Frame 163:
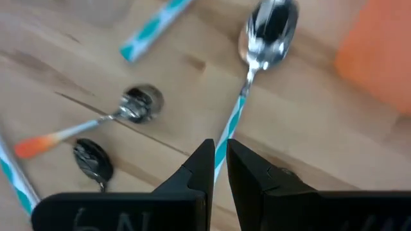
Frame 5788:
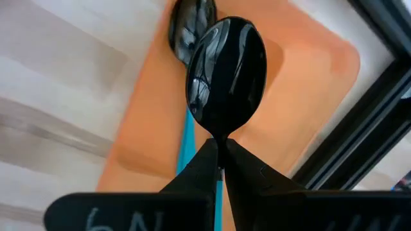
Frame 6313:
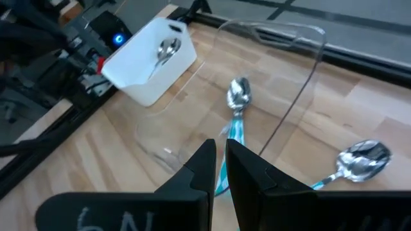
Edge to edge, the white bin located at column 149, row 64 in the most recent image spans 7.8 in.
